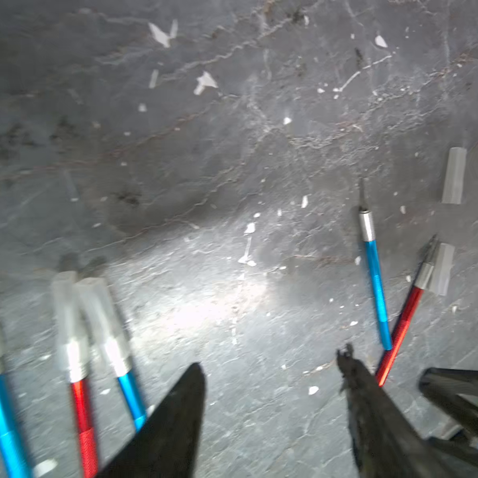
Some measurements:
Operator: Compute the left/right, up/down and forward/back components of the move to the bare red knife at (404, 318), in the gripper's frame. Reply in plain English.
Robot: Measured from the fingertips in gripper coordinates, the bare red knife at (404, 318) lies 10.6 centimetres to the right, 7.3 centimetres down and 10.3 centimetres forward.
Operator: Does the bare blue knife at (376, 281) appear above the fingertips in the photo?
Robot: Yes.
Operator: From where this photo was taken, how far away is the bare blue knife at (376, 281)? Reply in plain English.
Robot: 19.7 centimetres or so.
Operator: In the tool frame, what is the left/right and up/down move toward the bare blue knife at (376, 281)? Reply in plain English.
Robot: Move 7.4 centimetres to the right and 3.3 centimetres down.
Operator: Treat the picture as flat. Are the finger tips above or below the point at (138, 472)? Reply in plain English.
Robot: In the picture, the finger tips are above the point at (138, 472).
